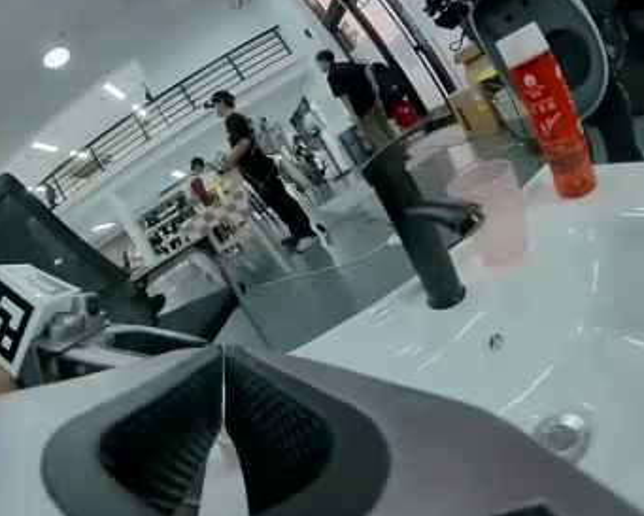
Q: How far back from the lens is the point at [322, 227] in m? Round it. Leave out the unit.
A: 2.9
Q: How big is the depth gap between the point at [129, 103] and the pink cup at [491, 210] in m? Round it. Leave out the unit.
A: 4.6
